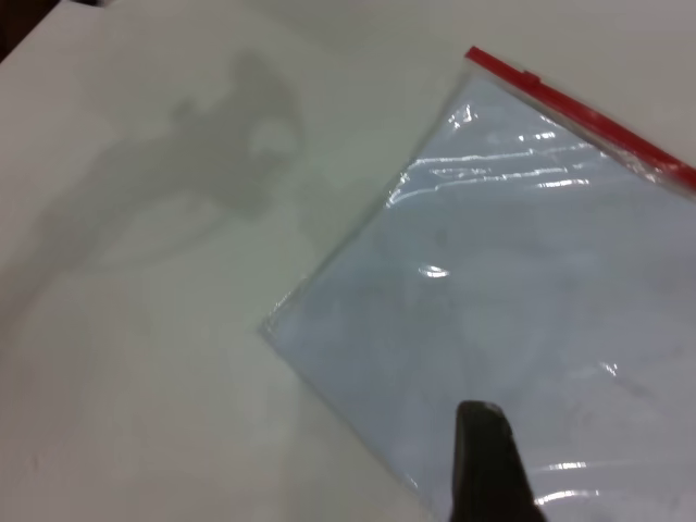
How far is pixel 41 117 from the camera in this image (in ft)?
1.957

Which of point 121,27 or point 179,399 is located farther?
point 121,27

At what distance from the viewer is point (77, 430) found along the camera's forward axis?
1.456 ft

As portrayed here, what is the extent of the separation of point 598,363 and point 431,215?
0.417 ft

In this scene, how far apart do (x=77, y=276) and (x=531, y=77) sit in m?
0.349

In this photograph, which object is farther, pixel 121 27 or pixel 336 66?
pixel 121 27

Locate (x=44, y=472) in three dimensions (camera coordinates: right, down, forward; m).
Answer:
(-0.197, 0.136, 0.441)

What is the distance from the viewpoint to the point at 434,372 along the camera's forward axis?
358 mm

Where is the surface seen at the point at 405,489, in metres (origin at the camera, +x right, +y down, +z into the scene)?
(0.032, 0.114, 0.340)

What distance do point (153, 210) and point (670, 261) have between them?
1.140 feet

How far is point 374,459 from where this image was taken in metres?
0.353

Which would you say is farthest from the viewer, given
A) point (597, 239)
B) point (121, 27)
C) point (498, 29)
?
point (121, 27)

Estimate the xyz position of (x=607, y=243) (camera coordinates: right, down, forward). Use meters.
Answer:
(0.139, -0.012, 0.348)

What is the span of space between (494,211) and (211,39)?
11.70 inches

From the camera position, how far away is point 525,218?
371mm

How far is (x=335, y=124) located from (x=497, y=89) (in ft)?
0.364

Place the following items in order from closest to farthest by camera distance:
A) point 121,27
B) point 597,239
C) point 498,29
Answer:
point 597,239
point 498,29
point 121,27

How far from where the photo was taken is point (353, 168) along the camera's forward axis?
43.5 centimetres

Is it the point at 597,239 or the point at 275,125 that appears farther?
the point at 275,125

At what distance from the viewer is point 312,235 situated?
428 mm

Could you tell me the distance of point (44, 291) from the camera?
1.668 feet

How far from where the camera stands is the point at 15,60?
64.9cm

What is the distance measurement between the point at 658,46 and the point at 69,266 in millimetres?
428
